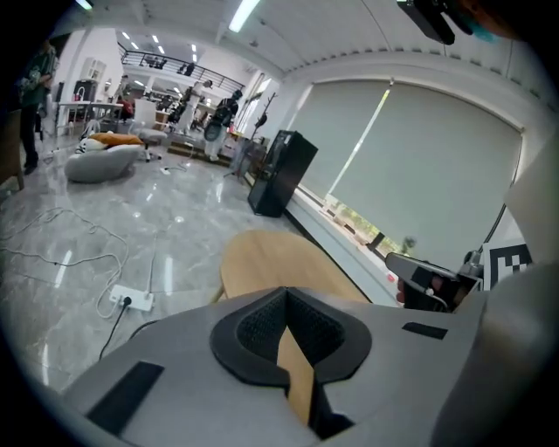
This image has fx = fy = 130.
Prompt: Locate the wooden tabletop with one point.
Response: (271, 261)

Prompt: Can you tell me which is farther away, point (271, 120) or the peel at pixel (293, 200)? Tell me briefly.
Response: I don't see the peel anywhere in the frame.

